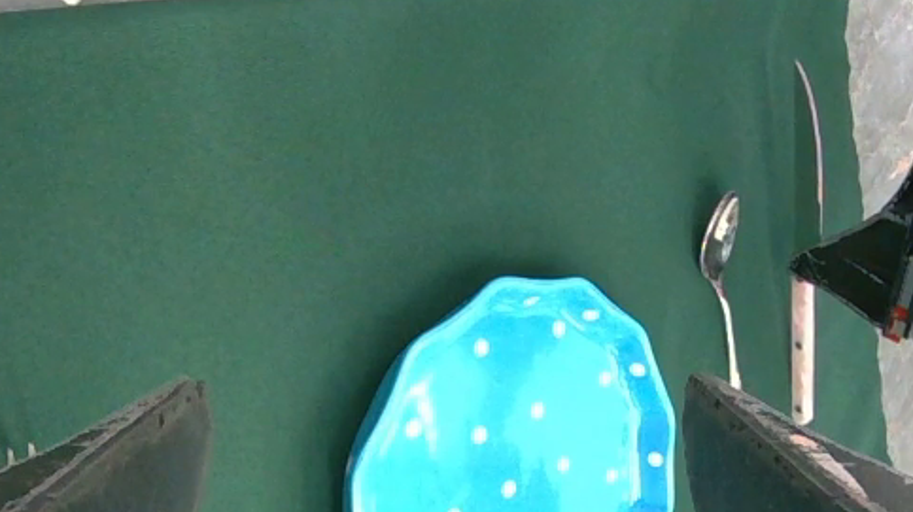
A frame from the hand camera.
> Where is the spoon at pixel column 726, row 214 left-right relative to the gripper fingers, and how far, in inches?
Right by 6.3 inches.
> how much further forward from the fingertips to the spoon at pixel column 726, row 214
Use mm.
251 millimetres.
